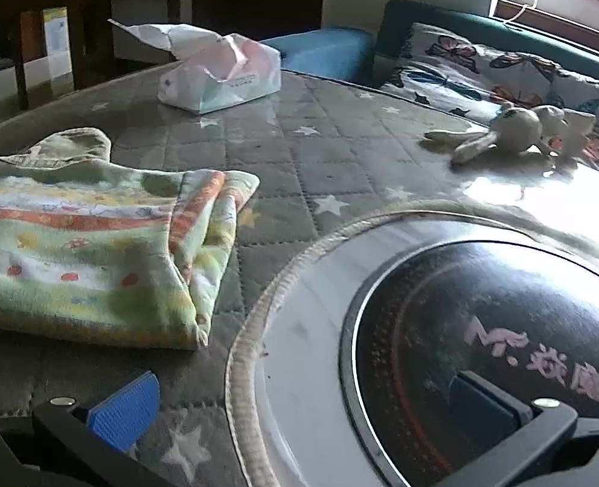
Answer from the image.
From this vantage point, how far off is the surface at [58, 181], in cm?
Around 29.8 cm.
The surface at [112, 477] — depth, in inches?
Around 2.4 in.
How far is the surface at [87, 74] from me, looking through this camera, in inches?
Around 107.9 in.
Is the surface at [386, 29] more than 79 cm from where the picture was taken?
Yes.
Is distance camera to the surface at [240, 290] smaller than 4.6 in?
No.
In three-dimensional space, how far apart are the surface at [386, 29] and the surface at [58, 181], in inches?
Around 67.6 in.
